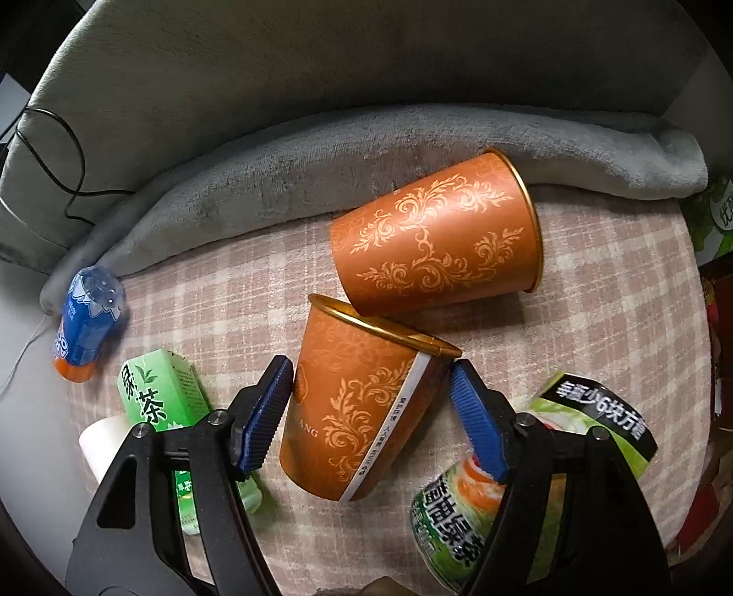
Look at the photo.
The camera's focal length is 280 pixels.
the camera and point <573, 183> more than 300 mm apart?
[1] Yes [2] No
2
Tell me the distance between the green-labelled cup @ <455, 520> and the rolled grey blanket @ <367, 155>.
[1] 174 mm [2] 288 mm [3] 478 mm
1
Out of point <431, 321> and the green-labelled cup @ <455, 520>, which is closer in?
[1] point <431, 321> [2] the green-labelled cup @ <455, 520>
2
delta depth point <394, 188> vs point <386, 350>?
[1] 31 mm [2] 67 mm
2
